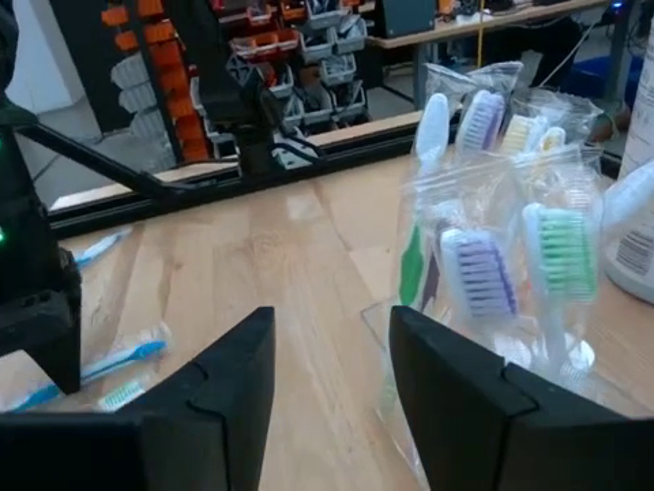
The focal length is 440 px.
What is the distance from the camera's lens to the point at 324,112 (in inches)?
85.84

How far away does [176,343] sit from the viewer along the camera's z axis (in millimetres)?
369

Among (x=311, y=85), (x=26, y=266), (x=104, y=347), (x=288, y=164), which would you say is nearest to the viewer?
(x=26, y=266)

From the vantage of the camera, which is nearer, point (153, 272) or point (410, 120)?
point (153, 272)

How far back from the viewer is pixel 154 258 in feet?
1.647

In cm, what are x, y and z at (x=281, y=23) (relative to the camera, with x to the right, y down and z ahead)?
(-21.5, -102.7, 202.8)

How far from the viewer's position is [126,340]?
0.382 metres

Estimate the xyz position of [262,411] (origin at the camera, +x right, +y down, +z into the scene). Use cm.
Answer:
(-1.3, 3.2, 8.4)

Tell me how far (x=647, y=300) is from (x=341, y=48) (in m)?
1.972

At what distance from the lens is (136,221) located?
596 mm

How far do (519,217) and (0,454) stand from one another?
13.4 centimetres

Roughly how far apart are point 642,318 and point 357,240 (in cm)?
24.4

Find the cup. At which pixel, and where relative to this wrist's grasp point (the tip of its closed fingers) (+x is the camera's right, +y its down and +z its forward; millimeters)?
(519, 259), offset (55, -15, 25)

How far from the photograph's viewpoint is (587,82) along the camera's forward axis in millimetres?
2697

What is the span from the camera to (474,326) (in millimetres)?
137

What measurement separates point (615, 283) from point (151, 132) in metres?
2.545

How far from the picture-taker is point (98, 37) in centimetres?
344.4

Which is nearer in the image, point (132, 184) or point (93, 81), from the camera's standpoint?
point (132, 184)
